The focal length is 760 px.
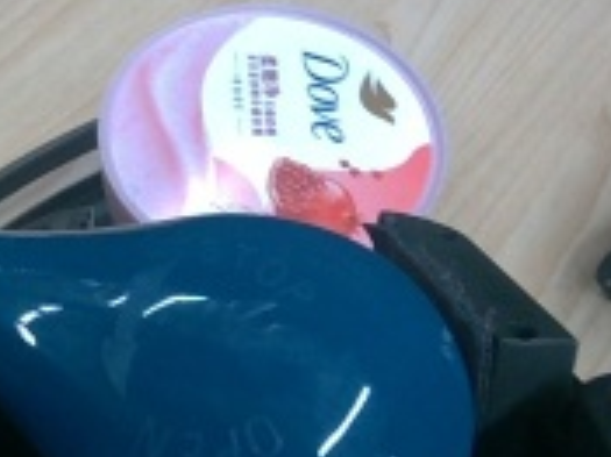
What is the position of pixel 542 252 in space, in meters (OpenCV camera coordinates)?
(0.083, 0.009, 0.294)

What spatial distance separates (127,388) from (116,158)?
140mm

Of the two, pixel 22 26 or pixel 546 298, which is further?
pixel 22 26

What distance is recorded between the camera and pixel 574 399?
0.257ft

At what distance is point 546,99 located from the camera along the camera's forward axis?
0.34 m

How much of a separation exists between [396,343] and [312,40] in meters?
0.17

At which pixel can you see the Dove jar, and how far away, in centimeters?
(274, 123), 21.3 centimeters

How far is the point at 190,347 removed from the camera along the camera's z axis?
70 mm

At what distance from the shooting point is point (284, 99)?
0.22m

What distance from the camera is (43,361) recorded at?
0.07m

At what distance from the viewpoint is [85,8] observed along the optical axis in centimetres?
32.8

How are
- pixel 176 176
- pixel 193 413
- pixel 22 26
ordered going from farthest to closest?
pixel 22 26 → pixel 176 176 → pixel 193 413

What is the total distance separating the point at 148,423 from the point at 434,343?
0.03 metres

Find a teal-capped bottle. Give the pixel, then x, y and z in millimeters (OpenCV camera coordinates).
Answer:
[211, 420], at (-9, 17, 68)

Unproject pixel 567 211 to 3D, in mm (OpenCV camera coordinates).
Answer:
(95, -6, 306)

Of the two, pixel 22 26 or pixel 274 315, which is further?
pixel 22 26

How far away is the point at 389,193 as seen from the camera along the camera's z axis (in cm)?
20.8

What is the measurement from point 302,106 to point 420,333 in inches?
5.85

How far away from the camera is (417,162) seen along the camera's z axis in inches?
8.48
